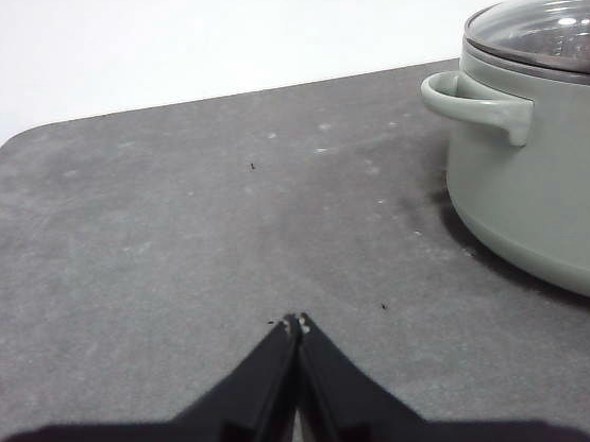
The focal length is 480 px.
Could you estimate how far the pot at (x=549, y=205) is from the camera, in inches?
10.3 in
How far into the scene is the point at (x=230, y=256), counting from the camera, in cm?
38.3 cm
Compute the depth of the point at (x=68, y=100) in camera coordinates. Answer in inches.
28.2 in
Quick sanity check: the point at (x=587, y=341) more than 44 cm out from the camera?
no
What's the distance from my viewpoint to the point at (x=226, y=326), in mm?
315 mm
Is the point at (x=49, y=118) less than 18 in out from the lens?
no
